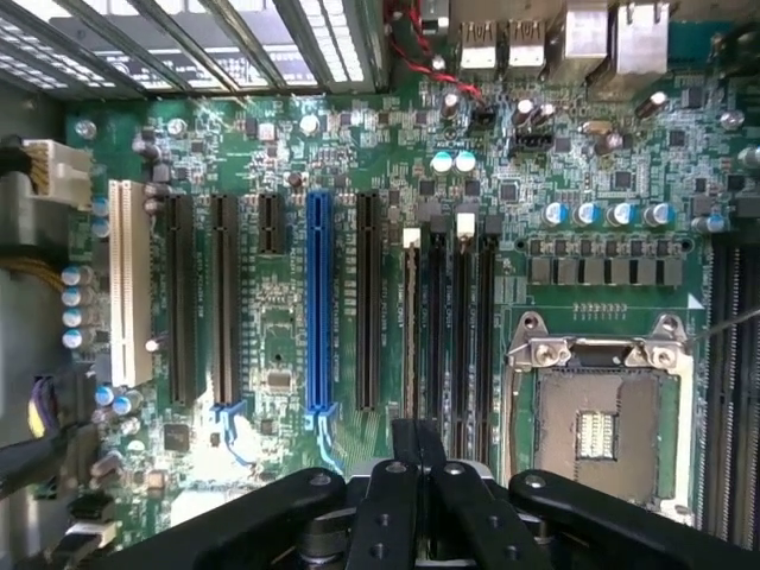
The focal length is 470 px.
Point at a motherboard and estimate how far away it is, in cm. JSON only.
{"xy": [312, 270], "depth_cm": 19.3}
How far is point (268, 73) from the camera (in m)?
0.179
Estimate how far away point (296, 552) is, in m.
0.097
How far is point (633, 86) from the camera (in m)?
0.171
